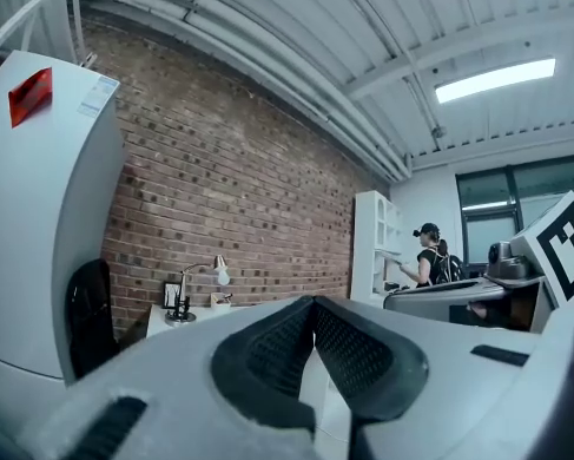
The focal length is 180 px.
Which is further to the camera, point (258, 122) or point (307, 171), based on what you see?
point (307, 171)

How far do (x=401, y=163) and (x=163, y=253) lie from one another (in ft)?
9.27

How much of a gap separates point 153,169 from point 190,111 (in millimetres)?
465

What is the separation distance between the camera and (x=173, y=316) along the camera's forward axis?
75.1 cm

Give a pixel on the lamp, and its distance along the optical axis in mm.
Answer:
(220, 273), 766 mm

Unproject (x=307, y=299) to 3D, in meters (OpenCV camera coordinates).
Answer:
(0.012, 0.044, 0.110)

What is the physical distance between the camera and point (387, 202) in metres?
1.98

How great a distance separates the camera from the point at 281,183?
4.696 ft

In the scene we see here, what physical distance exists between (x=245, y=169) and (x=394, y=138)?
87.72 inches

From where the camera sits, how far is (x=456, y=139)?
68.93 inches

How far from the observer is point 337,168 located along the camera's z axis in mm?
1908

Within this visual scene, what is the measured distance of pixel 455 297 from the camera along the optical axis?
3.84 inches

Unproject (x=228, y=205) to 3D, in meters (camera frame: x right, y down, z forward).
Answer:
(-0.394, -0.156, 1.171)

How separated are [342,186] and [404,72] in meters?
1.35

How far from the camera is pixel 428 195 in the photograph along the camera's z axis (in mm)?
2283

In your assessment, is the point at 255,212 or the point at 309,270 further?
the point at 309,270

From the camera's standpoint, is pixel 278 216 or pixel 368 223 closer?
pixel 278 216

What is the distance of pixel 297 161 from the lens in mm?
1546
